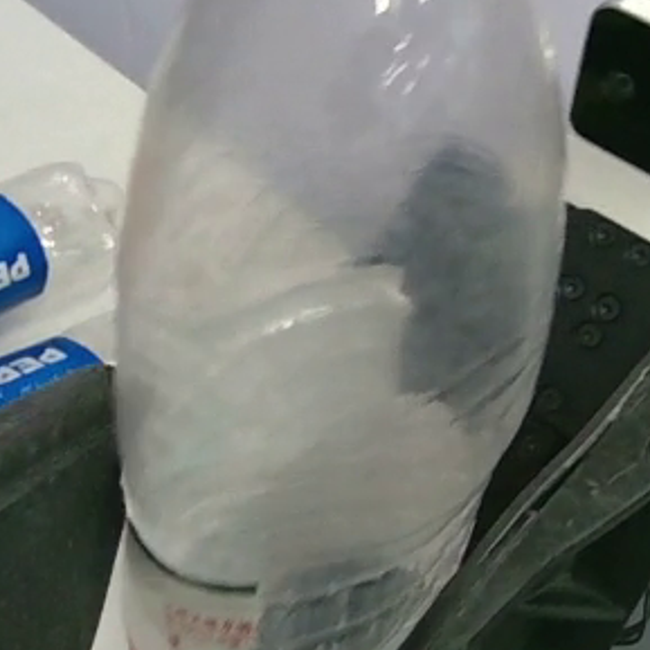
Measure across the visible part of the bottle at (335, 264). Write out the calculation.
Physical span ≈ 5.3 cm
Opposite edges: (119, 260), (556, 269)
Span in pixels = √((556 - 119)² + (269 - 260)²) = 437 px
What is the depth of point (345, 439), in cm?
11.2
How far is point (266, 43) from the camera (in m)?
0.095
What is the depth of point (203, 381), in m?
0.107
